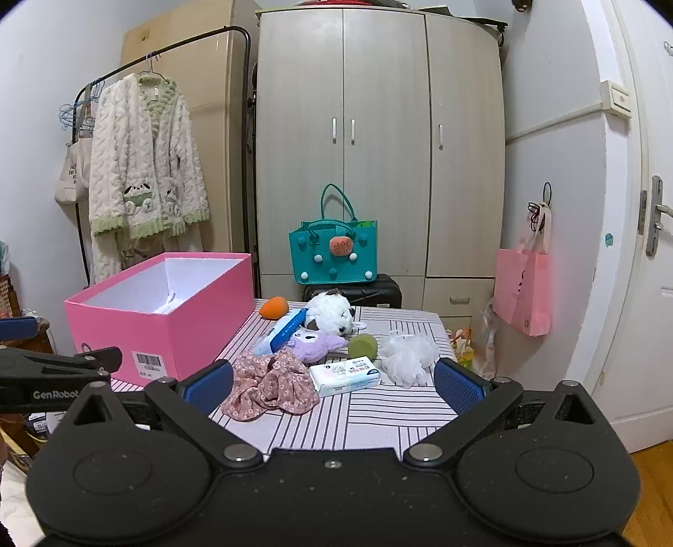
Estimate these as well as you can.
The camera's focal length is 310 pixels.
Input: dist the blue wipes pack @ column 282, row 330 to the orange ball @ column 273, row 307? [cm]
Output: Approximately 14.0 cm
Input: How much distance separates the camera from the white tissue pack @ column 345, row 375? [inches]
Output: Approximately 14.5 in
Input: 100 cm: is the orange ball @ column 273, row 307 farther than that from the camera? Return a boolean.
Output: False
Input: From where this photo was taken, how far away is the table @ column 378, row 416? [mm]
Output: Approximately 325 mm
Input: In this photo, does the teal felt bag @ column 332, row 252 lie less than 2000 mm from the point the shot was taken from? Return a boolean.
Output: True
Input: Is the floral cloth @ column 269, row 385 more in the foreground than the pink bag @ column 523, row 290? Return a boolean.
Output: True
